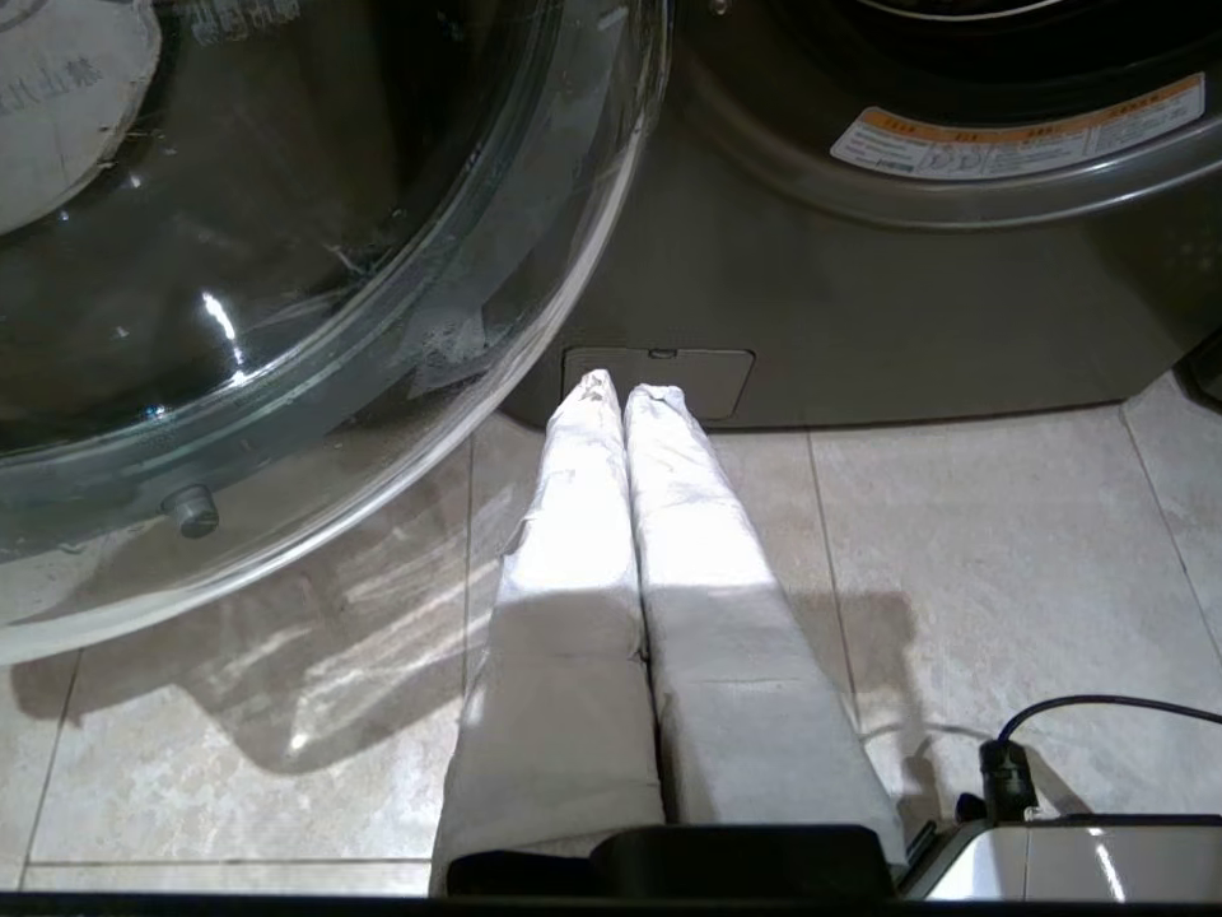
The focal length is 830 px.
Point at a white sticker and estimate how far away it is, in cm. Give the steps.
Position in the image: (892, 144)
Opposite edges: (830, 153), (1201, 115)
Size in pixels = √((1201 − 830)² + (153 − 115)²) = 373 px
Actual size ≈ 24.8 cm
Distance from the camera = focal length × actual size ÷ size in pixels = 830 × 24.8 ÷ 373 = 55.2 cm
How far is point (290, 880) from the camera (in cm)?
63.6
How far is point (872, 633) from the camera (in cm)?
73.3
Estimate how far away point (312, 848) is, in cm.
64.6
